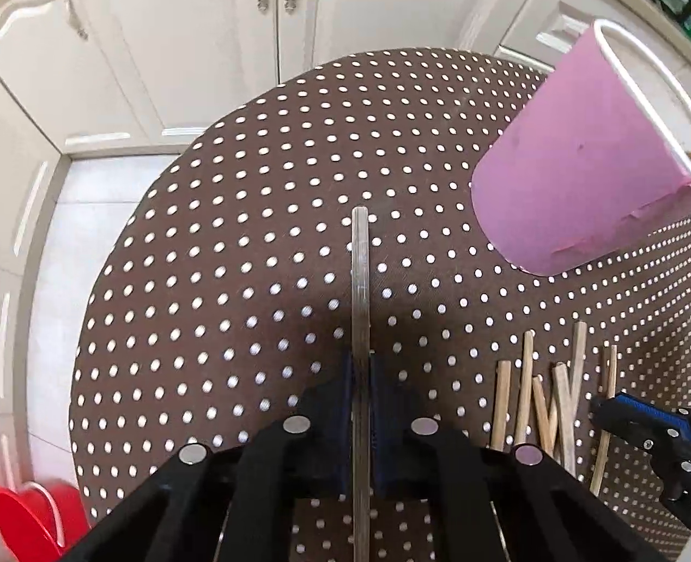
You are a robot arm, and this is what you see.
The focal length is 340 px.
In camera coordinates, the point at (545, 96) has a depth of 9.6 centimetres.
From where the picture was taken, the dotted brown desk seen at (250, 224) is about 14.7 centimetres away.
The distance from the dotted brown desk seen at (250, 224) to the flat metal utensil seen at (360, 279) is 5.5 centimetres.
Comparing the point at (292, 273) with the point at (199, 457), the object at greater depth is the point at (292, 273).
